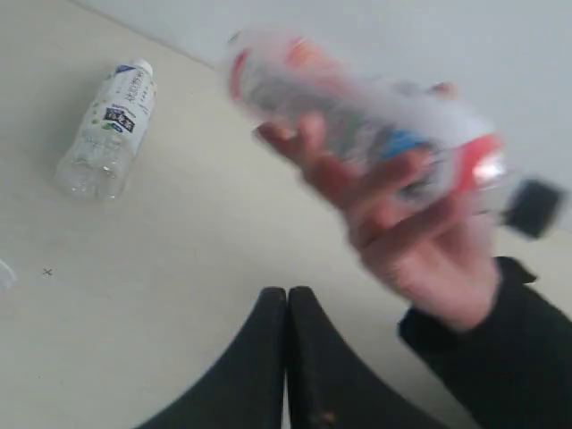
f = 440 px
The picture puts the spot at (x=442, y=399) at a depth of 0.429m.
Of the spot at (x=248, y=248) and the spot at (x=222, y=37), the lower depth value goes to the spot at (x=248, y=248).
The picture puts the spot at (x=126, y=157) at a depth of 0.465m.
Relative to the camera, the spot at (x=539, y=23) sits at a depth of 0.444m.
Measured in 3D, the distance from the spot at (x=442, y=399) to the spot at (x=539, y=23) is 0.382m.
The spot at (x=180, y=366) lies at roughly 0.390m from the camera.
